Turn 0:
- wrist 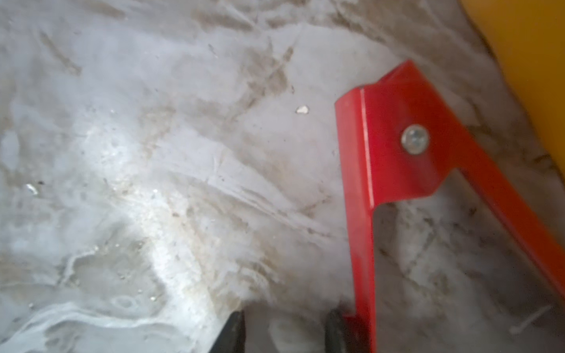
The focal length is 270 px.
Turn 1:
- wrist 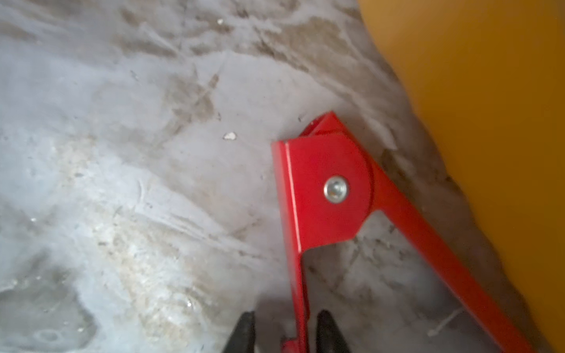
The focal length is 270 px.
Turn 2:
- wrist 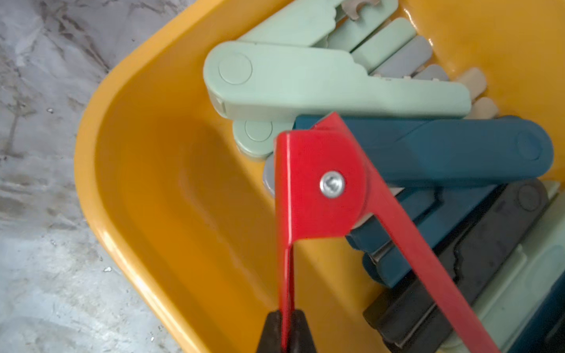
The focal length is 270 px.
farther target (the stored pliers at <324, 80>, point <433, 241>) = Point <433, 241>
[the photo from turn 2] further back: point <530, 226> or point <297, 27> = Point <530, 226>
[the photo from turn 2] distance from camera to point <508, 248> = 16.3 centimeters
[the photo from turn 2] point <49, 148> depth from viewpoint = 17.2 centimeters
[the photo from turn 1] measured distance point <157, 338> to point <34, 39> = 10.3 centimeters
